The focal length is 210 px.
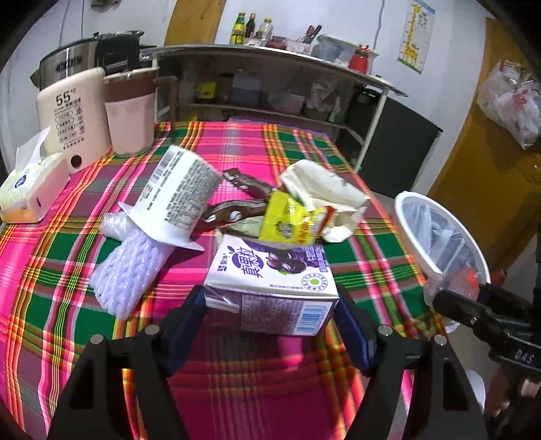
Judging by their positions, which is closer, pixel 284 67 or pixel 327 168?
pixel 327 168

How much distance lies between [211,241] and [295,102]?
1.075 m

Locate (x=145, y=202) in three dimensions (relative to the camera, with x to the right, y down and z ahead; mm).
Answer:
(-83, -21, 124)

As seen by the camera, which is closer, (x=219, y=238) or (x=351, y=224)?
(x=219, y=238)

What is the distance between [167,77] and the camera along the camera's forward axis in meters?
0.218

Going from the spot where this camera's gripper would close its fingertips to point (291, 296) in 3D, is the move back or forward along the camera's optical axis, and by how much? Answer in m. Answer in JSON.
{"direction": "back", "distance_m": 0.031}

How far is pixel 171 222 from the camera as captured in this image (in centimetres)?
12.8

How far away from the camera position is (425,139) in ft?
3.326

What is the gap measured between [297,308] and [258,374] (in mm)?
55

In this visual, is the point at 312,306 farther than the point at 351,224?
No

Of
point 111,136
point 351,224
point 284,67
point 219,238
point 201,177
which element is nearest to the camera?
point 201,177

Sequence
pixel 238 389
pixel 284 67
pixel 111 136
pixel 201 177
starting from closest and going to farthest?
pixel 238 389 < pixel 201 177 < pixel 111 136 < pixel 284 67

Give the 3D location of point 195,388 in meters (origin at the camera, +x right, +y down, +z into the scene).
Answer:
(-0.044, 0.094, 0.095)

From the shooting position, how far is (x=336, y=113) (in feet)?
3.296

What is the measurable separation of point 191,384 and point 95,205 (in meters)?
0.212

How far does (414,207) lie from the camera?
0.331 m

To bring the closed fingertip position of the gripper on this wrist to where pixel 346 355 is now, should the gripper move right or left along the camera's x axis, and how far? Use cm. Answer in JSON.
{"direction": "right", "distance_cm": 5.8}

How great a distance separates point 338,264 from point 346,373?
9.8 cm

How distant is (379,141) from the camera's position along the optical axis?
43.42 inches

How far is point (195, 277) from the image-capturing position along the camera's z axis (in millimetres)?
151

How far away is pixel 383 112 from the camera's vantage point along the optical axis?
0.973 metres

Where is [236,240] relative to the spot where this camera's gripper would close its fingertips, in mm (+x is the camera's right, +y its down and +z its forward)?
(-20, -30, 2)

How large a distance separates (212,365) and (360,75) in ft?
3.200

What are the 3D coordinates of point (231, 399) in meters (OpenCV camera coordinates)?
(-0.022, 0.100, 0.095)

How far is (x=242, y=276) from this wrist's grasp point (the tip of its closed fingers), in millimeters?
29

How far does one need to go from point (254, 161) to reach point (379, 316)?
0.819 feet

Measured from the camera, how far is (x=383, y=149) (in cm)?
113.4
